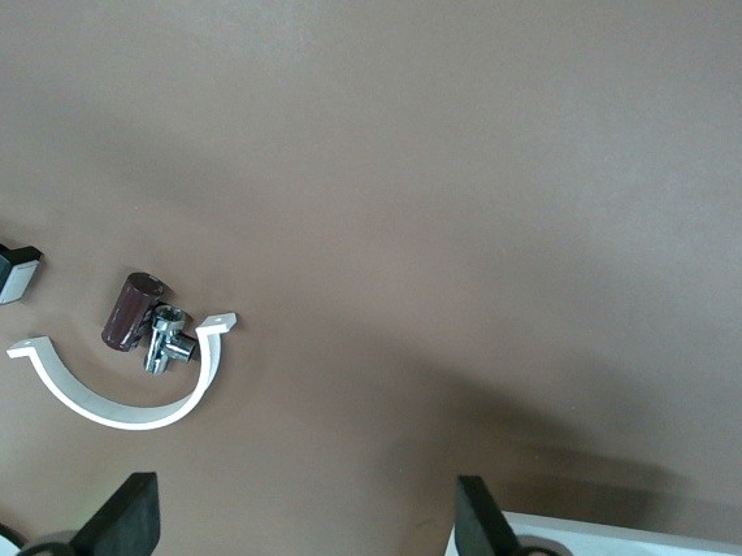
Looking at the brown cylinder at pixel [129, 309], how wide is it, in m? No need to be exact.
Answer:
About 0.03 metres across.
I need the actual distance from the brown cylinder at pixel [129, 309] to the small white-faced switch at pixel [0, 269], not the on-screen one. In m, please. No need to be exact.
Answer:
I get 0.10 metres.
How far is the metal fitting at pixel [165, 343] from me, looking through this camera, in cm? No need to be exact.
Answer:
41 centimetres, roughly.
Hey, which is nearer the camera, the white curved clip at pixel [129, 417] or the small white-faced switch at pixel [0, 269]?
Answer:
Going with the small white-faced switch.
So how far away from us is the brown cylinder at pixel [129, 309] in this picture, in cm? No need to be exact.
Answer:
Maybe 39 centimetres.
